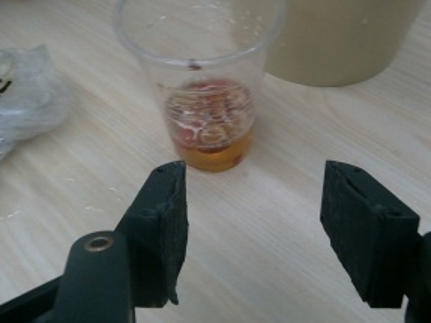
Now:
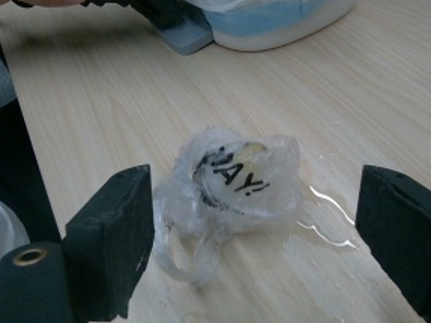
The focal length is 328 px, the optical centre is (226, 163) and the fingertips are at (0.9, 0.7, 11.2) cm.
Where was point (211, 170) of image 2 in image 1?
out of view
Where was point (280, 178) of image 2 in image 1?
[21, 74]
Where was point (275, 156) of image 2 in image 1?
[14, 57]
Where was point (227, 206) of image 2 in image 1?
out of view
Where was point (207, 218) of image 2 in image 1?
out of view
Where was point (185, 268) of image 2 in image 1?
out of view
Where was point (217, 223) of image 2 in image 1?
out of view
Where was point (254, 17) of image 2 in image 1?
out of view
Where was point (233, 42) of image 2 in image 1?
out of view
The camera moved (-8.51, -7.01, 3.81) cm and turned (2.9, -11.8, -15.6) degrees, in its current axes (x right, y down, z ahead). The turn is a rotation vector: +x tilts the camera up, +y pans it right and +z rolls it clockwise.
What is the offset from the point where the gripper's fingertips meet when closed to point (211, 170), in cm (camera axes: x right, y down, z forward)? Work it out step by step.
Same point in image 1: out of view, so can't triangulate
Estimated depth ≈ 16.1 cm
Right of the camera = (x - centre x) × depth / focal length = (211 - 226) × 16.1 / 328 = -0.7 cm
Down from the camera = (y - centre y) × depth / focal length = (170 - 163) × 16.1 / 328 = 0.3 cm
Offset = (right, down, depth) - fingertips = (-0.7, 0.3, 16.1) - (0.9, 0.7, 11.2) = (-1.6, -0.4, 4.9) cm
Between the fingers? no
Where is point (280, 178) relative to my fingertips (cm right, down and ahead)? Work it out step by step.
Same point in image 1: (21, 74)
Lens distortion: small
Corrected for the turn = (21, 74) rotated by (-2.9, 11.8, 15.6) degrees = (132, 61)
Parallax in x = 132 - 280 = -148 px
Pixels from centre = 132 - 226 = -94 px
Depth = (focal length × move right - pixels from centre × move ahead) / parallax = (328 × (-8.51) - (-94) × 3.81) / (-148) = (-2791.28 - (-358.14)) / (-148) = -2433.14 / (-148) = 16.4 cm
Right of the camera = (x - centre x) × depth / focal length = (280 - 226) × 16.4 / 328 = 2.7 cm
Down from the camera = (y - centre y) × depth / focal length = (178 - 163) × 16.4 / 328 = 0.7 cm
Offset = (right, down, depth) - fingertips = (2.7, 0.7, 16.4) - (0.9, 0.7, 11.2) = (1.8, 0.0, 5.2) cm
Between the fingers? no
